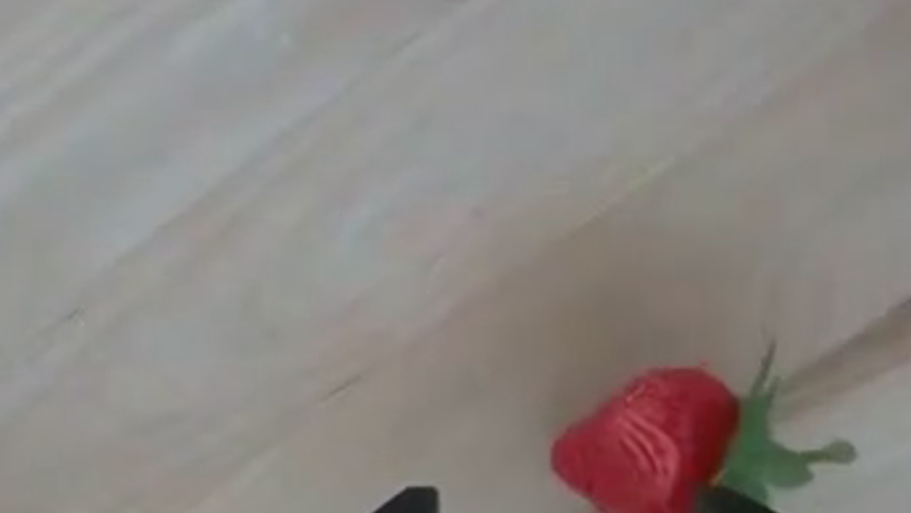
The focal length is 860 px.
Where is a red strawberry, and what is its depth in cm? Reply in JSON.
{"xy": [638, 456], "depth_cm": 14.5}
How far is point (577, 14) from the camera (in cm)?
15.7
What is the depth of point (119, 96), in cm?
16.2
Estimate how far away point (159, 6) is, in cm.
15.9
